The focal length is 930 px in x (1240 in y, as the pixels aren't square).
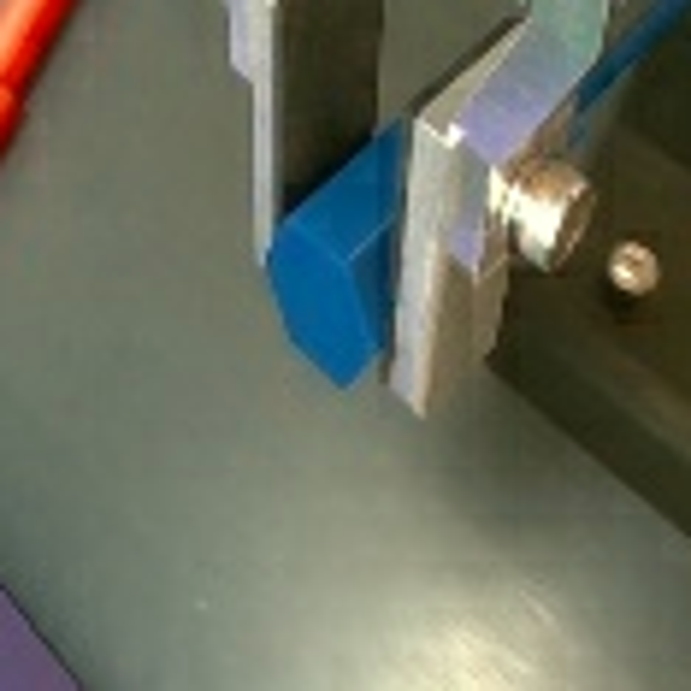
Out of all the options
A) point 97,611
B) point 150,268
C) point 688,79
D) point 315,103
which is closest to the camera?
point 315,103

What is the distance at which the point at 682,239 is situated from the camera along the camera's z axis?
234 mm

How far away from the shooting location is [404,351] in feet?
0.477

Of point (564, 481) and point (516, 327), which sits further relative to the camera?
point (564, 481)

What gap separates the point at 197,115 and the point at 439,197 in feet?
0.578

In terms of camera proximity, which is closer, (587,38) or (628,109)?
(587,38)

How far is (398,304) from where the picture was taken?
145mm

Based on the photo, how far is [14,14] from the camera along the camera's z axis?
29.4 centimetres

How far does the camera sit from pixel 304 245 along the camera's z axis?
5.78 inches

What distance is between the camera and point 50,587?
26.0 cm

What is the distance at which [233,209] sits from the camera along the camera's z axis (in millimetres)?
276

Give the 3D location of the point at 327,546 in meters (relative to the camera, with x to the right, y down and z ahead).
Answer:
(-0.005, 0.040, 0.244)

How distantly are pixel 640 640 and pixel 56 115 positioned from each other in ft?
0.698

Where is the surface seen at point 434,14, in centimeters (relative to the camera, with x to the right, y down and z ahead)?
(2.5, -7.1, 27.6)

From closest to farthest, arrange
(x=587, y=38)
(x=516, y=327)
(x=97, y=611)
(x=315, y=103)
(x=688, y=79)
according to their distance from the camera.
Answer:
(x=587, y=38)
(x=315, y=103)
(x=516, y=327)
(x=688, y=79)
(x=97, y=611)

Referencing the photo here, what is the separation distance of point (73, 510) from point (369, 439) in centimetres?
8.8

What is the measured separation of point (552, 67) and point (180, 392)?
169 mm

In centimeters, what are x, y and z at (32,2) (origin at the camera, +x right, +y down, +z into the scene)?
(-9.8, -8.0, 29.5)

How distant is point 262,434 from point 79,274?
7.3 centimetres

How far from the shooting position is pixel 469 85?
123 millimetres

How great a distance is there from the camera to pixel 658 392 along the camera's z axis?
185mm

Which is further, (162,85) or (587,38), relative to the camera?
(162,85)

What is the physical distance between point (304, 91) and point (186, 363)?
0.133 m
